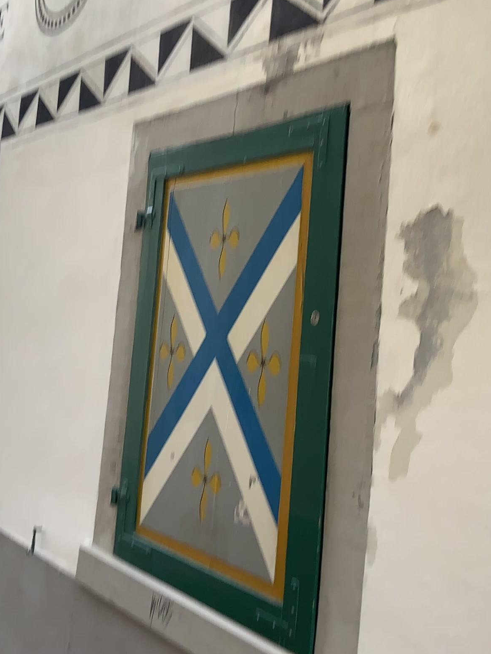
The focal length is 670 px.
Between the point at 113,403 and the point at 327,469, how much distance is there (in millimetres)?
1087

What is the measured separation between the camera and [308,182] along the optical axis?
1.95 m

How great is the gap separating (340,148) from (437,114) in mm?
314

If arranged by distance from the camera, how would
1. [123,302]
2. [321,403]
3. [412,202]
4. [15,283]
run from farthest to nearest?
[15,283] → [123,302] → [321,403] → [412,202]

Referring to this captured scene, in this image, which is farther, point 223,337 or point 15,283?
point 15,283

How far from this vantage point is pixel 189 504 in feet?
7.22

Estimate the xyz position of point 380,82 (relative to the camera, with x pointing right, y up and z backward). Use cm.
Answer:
(37, 66, -179)

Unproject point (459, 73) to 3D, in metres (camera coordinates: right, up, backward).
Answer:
(0.52, 0.62, -1.62)

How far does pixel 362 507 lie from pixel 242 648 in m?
0.59

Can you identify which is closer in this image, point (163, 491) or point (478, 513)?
point (478, 513)

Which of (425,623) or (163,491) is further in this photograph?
(163,491)

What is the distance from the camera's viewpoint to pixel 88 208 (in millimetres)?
2848

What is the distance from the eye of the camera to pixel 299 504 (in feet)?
6.16

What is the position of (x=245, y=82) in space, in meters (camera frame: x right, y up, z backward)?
(0.00, 0.81, -2.19)

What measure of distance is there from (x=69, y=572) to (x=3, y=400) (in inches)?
39.7

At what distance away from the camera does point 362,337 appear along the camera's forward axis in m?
1.77

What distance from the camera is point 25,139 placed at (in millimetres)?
3405

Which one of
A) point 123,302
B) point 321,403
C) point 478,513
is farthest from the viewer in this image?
point 123,302

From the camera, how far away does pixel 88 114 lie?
9.63 ft

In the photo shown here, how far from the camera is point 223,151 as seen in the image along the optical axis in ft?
7.40

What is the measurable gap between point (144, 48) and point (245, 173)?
0.88 meters

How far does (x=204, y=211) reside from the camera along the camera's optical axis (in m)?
2.31

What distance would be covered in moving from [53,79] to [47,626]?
2471mm
